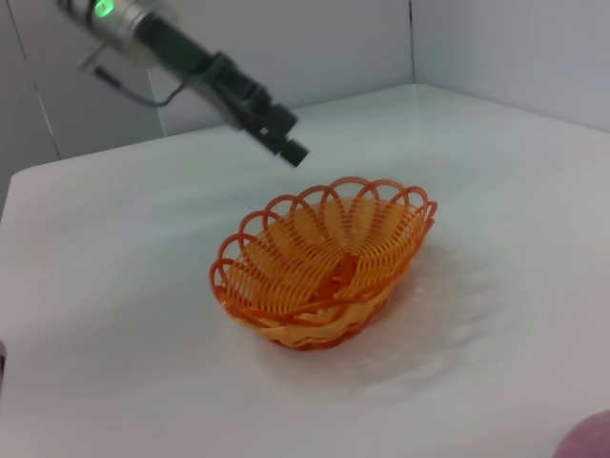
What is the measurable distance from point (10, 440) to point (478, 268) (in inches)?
11.36

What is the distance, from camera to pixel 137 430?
0.288 m

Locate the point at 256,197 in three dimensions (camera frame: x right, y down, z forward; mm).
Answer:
(-53, -32, 556)

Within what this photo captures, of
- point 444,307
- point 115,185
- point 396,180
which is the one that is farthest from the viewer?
point 115,185

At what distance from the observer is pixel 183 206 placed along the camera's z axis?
558mm

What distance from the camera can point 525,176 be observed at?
1.678ft

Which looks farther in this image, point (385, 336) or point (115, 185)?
point (115, 185)

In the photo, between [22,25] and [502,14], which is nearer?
[502,14]

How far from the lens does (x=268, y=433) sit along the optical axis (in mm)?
274

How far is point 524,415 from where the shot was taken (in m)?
0.263

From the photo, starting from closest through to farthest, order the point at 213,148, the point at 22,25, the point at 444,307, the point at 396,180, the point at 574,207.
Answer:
the point at 444,307 → the point at 574,207 → the point at 396,180 → the point at 213,148 → the point at 22,25

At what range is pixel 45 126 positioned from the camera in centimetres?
105.1

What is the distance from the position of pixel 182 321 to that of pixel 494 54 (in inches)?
21.20

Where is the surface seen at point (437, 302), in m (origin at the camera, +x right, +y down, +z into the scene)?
(0.077, 0.044, 0.353)

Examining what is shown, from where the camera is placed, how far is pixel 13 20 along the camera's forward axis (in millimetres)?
962

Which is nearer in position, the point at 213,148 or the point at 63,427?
the point at 63,427

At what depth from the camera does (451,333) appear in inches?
12.73

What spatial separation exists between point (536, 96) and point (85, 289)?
0.527m

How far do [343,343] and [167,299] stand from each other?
14.0 centimetres

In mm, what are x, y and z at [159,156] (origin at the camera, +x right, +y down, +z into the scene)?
(-190, -92, 728)

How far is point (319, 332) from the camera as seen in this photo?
298 mm

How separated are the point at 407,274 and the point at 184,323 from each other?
15.0 centimetres

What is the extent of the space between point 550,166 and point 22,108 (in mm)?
899
